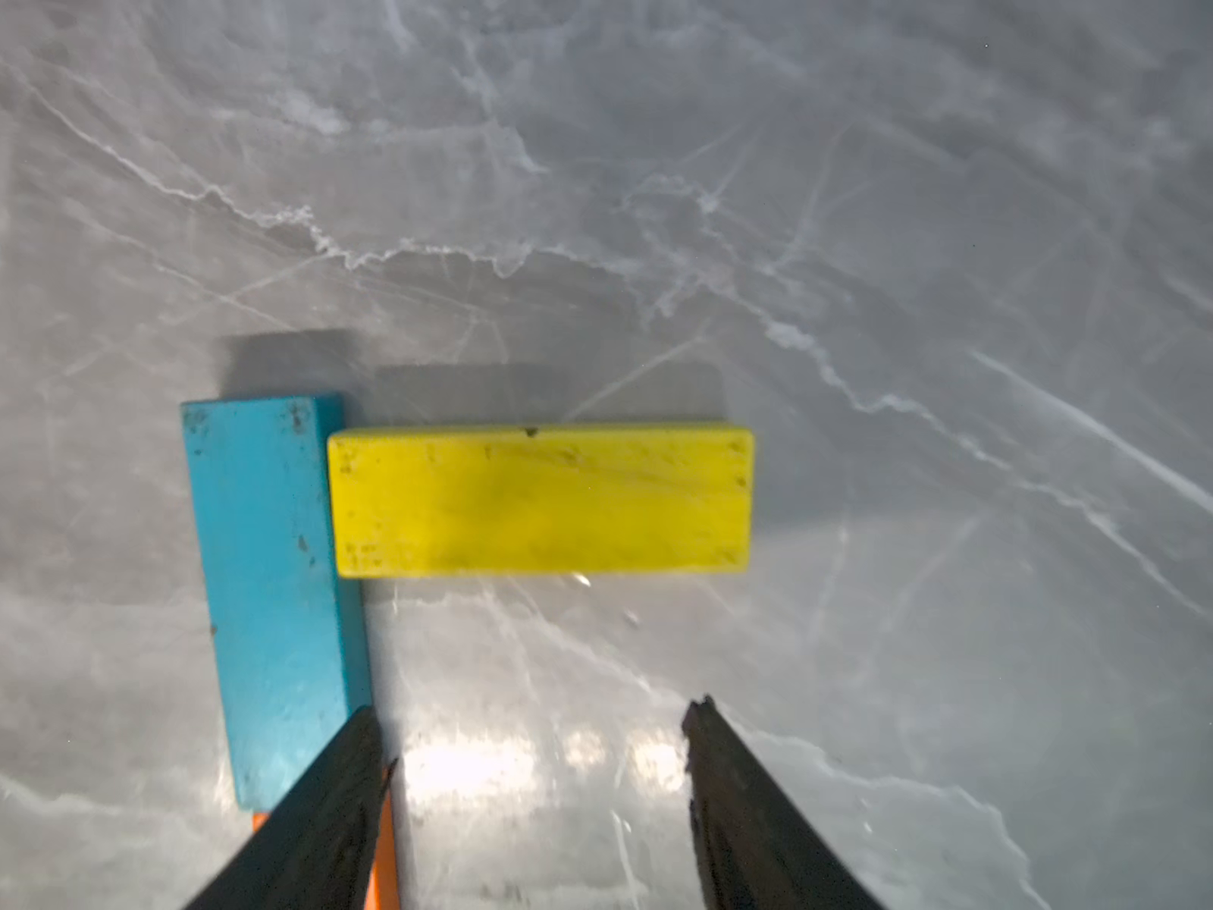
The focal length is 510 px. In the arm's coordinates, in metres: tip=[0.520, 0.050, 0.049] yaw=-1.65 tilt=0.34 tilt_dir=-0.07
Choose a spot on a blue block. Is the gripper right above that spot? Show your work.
Blue block: at (286, 614)
Spot straight below the gripper: (540, 640)
Offset right in the picture ≈ -0.056 m
Offset up in the picture ≈ 0.013 m
Picture right, in the arm's axes = (cos(yaw), sin(yaw)) = (cos(-1.65), sin(-1.65)) = (-0.079, -0.997)
Picture up, in the arm's axes = (-sin(yaw), cos(yaw)) = (0.997, -0.079)
Move = offset right × picture right + offset up × picture up = -0.056 × (-0.079, -0.997) + 0.013 × (0.997, -0.079) = (0.017, 0.055) m
Target = tip + move = (0.520, 0.050) + (0.017, 0.055) = (0.537, 0.105) m
Length of the move = √(0.017² + 0.055²) = 0.058 m
Lined up (within 0.02 m)? 0.058 ≥ 0.02, so no
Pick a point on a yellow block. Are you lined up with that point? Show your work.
Yellow block: at (453, 500)
Spot straight below the gripper: (540, 640)
Offset right in the picture ≈ -0.019 m
Offset up in the picture ≈ 0.038 m
Picture right, in the arm's axes = (cos(yaw), sin(yaw)) = (cos(-1.65), sin(-1.65)) = (-0.079, -0.997)
Picture up, in the arm's axes = (-sin(yaw), cos(yaw)) = (0.997, -0.079)
Move = offset right × picture right + offset up × picture up = -0.019 × (-0.079, -0.997) + 0.038 × (0.997, -0.079) = (0.039, 0.016) m
Target = tip + move = (0.520, 0.050) + (0.039, 0.016) = (0.559, 0.066) m
Length of the move = √(0.039² + 0.016²) = 0.042 m
Lined up (within 0.02 m)? 0.042 ≥ 0.02, so no
